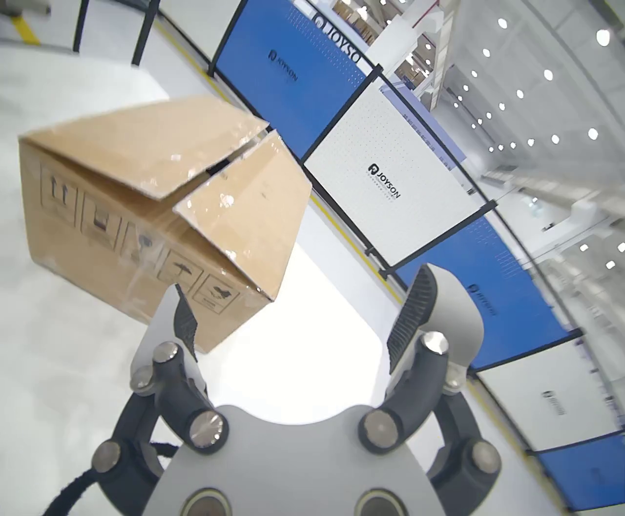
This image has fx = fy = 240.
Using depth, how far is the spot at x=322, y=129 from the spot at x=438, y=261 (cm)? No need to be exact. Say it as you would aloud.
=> One hundred seventy-eight centimetres
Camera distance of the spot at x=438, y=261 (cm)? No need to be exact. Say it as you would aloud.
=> Two hundred thirty centimetres
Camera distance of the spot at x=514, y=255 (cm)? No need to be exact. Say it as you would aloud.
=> One hundred ninety-eight centimetres
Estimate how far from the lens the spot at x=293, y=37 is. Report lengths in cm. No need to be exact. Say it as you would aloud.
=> Two hundred eight centimetres
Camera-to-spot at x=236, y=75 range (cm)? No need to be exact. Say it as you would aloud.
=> Two hundred forty-four centimetres
